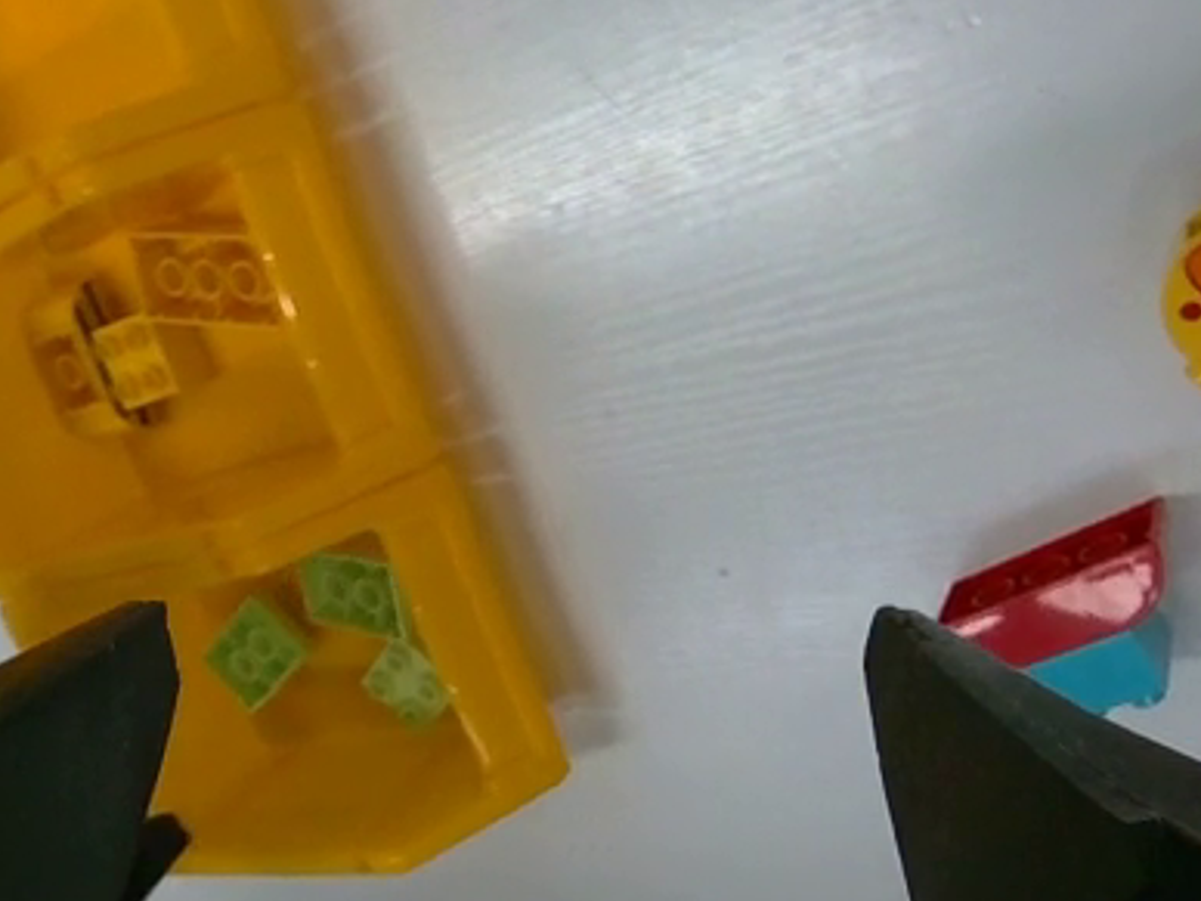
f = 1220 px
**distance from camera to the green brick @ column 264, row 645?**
47.0 cm

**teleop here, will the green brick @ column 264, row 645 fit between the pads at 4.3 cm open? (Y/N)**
Y

